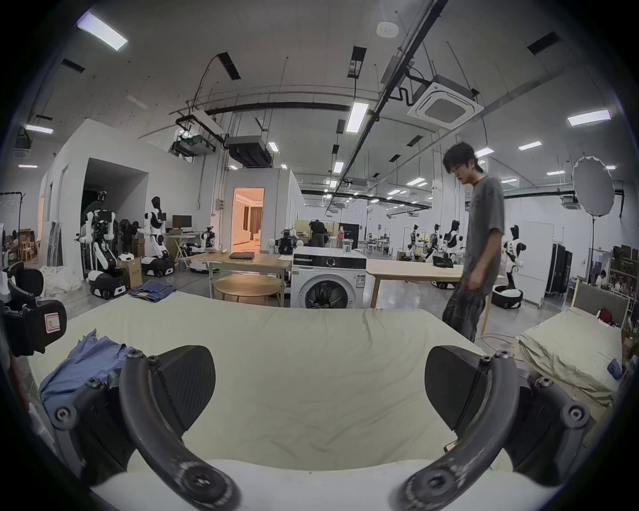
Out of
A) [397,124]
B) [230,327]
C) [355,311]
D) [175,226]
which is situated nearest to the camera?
[230,327]

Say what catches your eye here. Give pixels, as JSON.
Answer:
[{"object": "grey shirt", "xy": [480, 242]}]

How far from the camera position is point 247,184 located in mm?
5981

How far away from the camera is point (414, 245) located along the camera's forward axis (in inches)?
236.21

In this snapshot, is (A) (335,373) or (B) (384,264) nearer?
(A) (335,373)

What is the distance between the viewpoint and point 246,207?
637.4 cm

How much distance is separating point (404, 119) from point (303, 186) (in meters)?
5.02

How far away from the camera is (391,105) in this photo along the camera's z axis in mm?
4275

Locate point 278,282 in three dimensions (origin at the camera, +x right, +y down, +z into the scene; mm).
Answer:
(-447, 292, 2010)

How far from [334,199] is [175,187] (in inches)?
233.18

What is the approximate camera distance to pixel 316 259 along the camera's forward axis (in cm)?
143.3

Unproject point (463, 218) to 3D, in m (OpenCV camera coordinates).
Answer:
(5.018, -1.289, 5.264)

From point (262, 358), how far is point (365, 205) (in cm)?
792.2

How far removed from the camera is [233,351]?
23.51 inches

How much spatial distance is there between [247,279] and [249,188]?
5076 mm

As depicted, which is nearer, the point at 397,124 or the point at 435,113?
the point at 435,113

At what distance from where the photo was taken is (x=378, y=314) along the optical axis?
1037mm

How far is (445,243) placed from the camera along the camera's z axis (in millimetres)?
3729
